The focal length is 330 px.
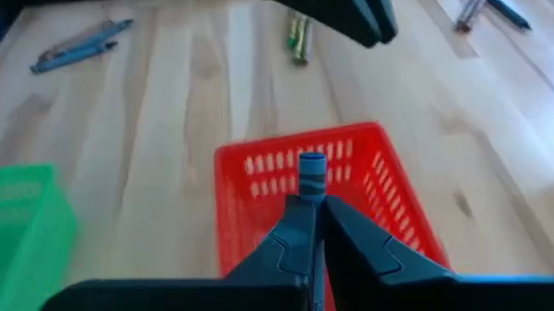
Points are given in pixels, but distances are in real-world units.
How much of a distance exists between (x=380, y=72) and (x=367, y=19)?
164mm

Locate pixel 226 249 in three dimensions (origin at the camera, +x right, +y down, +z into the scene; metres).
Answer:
(-0.027, 0.050, 0.177)

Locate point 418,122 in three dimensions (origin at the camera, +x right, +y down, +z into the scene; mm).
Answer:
(127, -30, 291)

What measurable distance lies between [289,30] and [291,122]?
14.2cm

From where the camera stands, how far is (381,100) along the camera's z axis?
0.31 metres

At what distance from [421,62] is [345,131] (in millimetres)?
180

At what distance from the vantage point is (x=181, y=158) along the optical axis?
0.29 m

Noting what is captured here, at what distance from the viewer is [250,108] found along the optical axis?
0.32m

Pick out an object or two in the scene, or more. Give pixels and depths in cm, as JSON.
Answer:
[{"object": "thin blue-grey crayon", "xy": [312, 172], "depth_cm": 10.0}]

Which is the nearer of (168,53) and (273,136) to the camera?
(273,136)

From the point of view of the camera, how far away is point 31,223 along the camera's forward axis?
0.633ft

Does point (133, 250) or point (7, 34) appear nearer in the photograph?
point (133, 250)

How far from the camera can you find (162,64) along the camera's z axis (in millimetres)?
364

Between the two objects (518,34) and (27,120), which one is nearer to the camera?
(27,120)

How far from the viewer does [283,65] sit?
0.35 metres

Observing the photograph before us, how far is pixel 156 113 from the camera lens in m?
0.32

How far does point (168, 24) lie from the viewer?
1.344ft

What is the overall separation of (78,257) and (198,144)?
12.3cm
